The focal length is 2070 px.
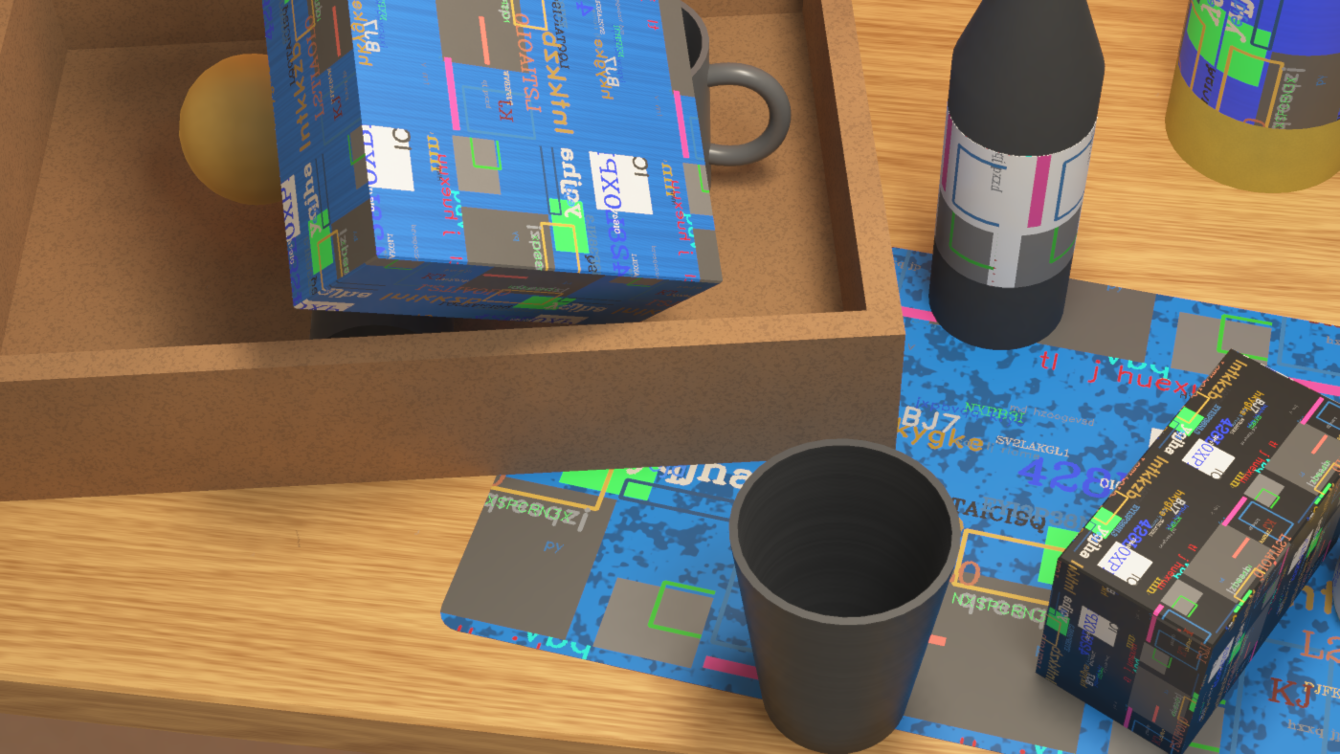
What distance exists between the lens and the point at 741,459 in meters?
0.865

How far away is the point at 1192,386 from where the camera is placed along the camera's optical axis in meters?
0.886

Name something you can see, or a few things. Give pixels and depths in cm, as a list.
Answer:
- cup (841, 563): 77.9 cm

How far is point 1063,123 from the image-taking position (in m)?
0.805

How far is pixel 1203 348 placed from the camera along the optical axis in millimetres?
900

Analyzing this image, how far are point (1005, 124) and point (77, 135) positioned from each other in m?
0.464

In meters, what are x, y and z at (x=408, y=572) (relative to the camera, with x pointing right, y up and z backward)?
(-0.105, -0.079, -0.834)

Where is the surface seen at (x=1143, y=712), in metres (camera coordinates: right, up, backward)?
(0.174, -0.124, -0.763)

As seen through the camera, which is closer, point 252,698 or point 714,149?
point 252,698

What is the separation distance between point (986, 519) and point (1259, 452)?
122 mm

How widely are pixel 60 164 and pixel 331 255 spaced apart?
304 mm

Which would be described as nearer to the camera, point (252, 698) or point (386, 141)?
point (386, 141)

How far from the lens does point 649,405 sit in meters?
0.835

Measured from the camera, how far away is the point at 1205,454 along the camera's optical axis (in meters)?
0.766

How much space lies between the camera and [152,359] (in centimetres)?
81.2

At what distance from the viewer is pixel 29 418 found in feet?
2.703

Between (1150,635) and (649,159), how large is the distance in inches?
10.37

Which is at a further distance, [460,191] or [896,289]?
[896,289]
